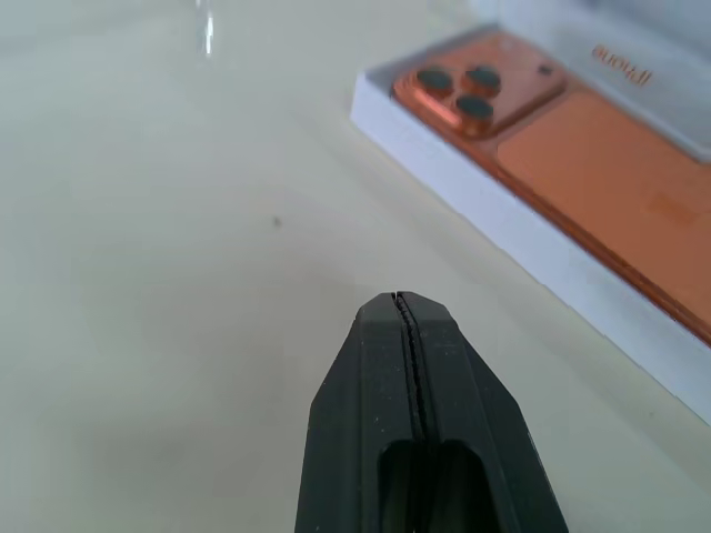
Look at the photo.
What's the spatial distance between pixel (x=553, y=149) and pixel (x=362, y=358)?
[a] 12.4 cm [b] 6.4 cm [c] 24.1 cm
a
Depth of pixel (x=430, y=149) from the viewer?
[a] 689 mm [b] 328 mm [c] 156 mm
c
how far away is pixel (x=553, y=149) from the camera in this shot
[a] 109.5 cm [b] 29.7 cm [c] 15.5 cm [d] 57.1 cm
c
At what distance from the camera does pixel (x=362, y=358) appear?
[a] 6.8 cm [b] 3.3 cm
a
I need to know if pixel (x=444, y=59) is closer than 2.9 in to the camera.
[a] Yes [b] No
b
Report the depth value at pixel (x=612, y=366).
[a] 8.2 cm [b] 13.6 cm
b
